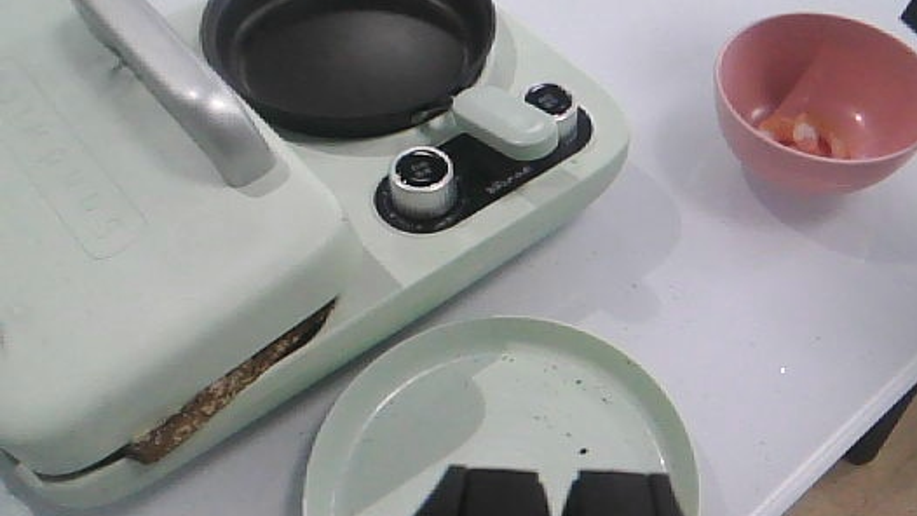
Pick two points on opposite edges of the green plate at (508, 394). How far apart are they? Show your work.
Real size ≈ 18.1 cm
Edge pixels: (305, 475), (668, 397)
Size in pixels = √((668 − 305)² + (475 − 397)²) = 371 px
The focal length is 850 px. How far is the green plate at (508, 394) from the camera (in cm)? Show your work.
Distance from the camera = focal length × real size / size in pixels = 850 × 18.1 / 371 = 41.5 cm
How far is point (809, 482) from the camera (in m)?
0.435
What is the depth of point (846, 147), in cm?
55.4
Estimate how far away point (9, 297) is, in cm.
34.6
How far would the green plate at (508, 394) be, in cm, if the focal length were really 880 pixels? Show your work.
Distance from the camera = focal length × real size / size in pixels = 880 × 18.1 / 371 = 42.9 cm
